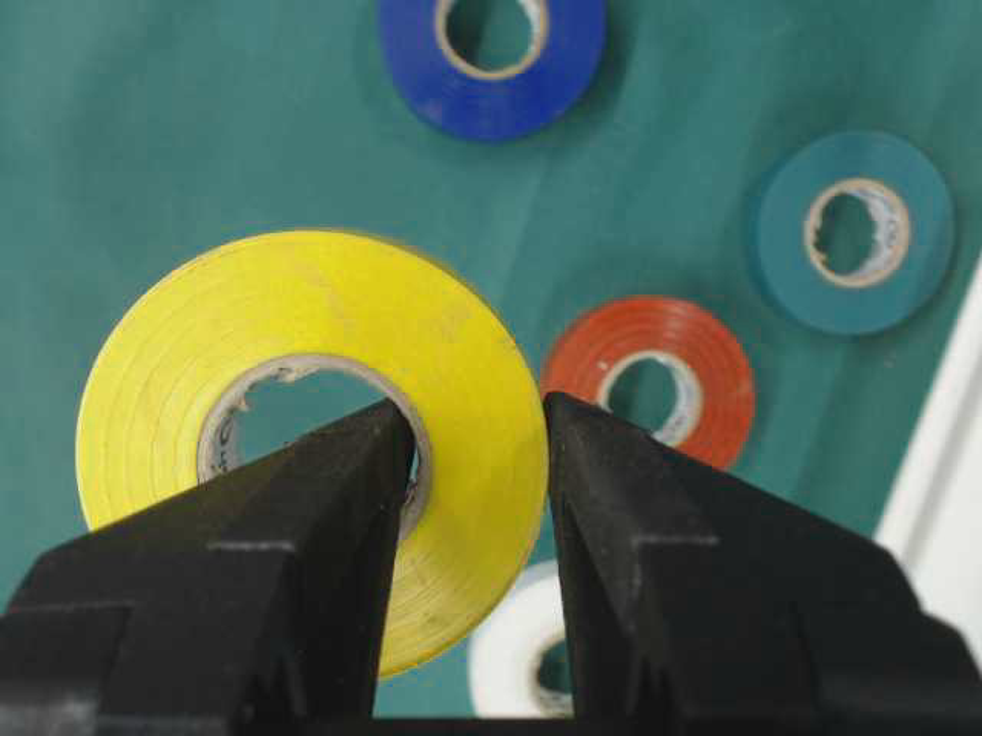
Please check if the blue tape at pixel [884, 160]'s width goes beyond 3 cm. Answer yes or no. yes
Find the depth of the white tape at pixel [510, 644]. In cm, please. 34.9 cm
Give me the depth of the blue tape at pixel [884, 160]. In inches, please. 13.0 in
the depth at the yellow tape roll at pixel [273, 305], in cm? 13.5 cm
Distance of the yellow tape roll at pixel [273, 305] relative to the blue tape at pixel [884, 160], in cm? 26.1 cm
